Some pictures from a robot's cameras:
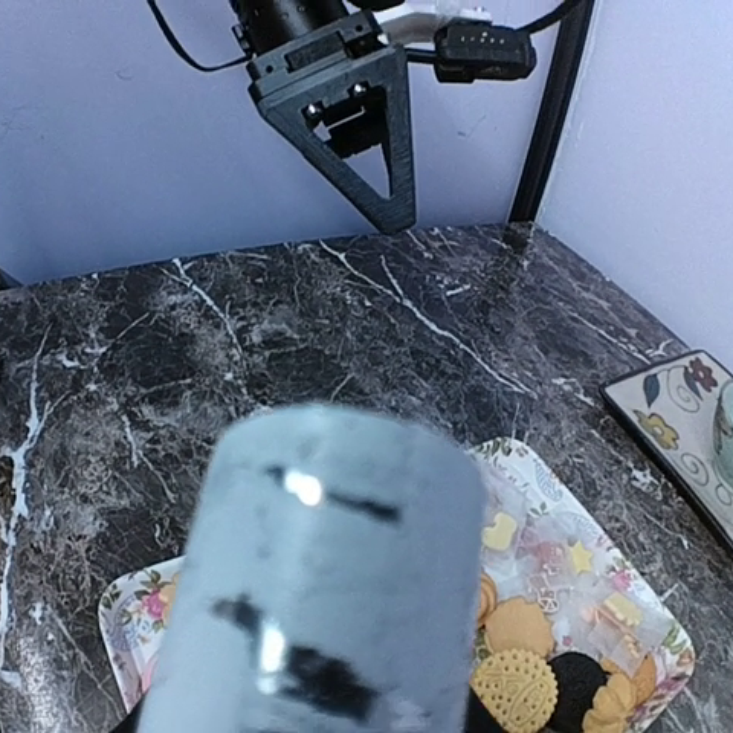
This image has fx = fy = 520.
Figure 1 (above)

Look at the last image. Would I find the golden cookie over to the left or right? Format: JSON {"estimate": "right"}
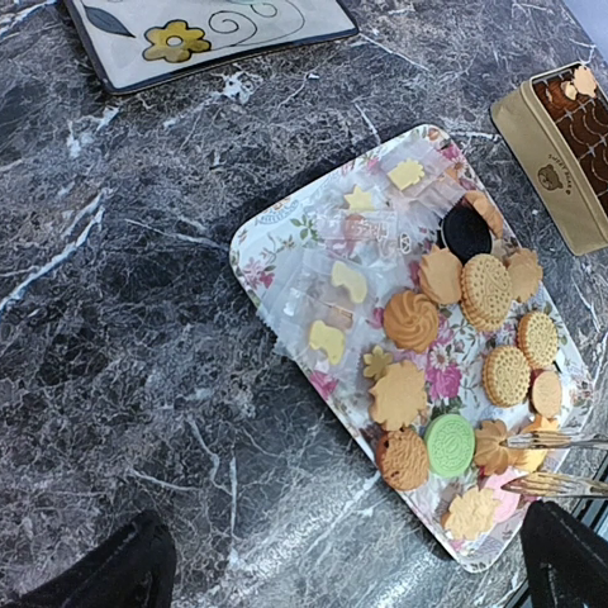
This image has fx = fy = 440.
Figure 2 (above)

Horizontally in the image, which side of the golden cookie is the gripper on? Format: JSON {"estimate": "left"}
